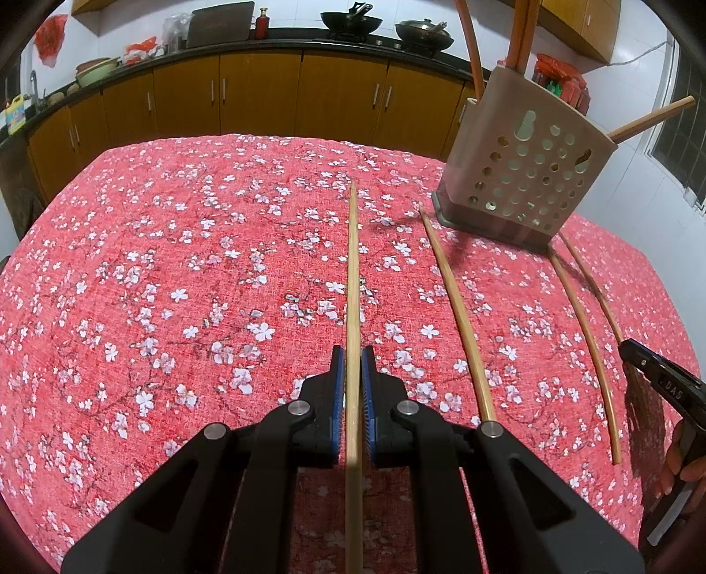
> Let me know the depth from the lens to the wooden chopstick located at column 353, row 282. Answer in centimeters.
Estimated at 15.8 centimeters.
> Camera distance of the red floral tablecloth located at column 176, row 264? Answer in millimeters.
Roughly 148 millimeters.
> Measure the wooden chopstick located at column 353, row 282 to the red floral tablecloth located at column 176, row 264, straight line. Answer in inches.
Estimated: 4.5 inches.
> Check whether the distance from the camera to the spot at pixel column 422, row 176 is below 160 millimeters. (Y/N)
N
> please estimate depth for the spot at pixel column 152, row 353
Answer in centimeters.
Close to 11.0 centimeters.
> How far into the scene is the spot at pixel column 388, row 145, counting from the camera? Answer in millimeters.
Estimated at 1236 millimeters.
